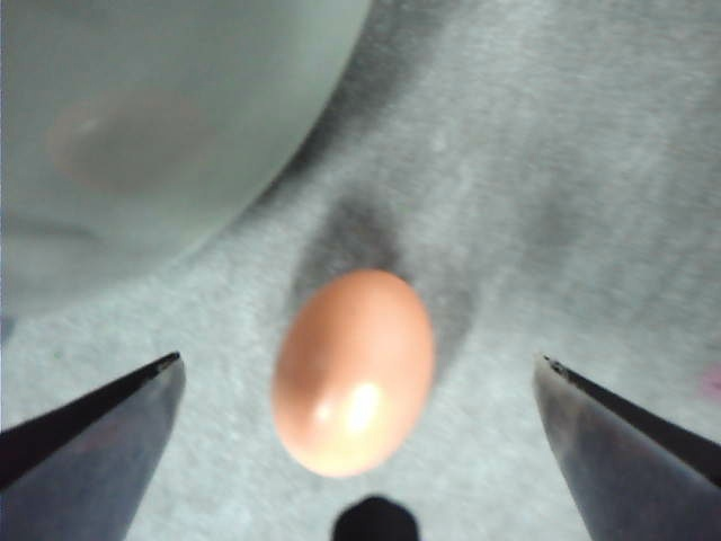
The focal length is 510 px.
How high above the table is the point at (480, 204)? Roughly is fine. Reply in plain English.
It's 0 centimeters up.
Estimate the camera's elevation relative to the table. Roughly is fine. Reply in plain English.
It's 16 centimeters up.
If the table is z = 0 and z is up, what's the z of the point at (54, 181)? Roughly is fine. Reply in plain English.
Its height is 3 centimeters.
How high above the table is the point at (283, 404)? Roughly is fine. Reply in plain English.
It's 3 centimeters up.
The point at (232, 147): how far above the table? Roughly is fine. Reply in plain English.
Its height is 4 centimeters.
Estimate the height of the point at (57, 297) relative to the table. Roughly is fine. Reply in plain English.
Its height is 5 centimeters.
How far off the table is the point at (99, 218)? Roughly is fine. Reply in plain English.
Its height is 4 centimeters.
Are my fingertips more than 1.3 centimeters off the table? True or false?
true
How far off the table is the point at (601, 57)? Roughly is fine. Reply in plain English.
It's 0 centimeters up.
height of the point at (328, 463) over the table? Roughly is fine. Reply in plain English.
Its height is 3 centimeters.
